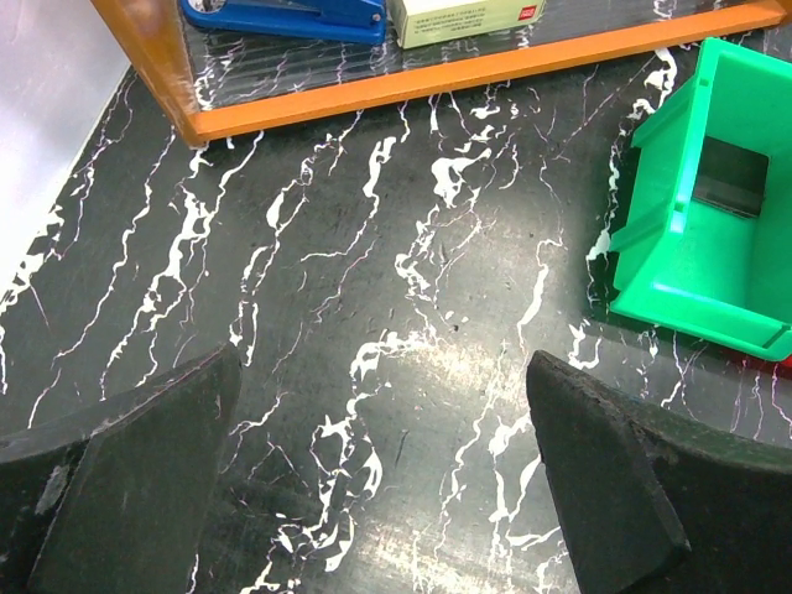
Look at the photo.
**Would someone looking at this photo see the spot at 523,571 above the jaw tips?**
No.

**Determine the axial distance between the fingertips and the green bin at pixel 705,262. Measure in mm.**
Something like 174 millimeters.

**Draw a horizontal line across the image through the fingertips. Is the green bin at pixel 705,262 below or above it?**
In the image, the green bin at pixel 705,262 is above the fingertips.

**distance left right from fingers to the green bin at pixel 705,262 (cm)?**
Probably 24.0 centimeters to the right.

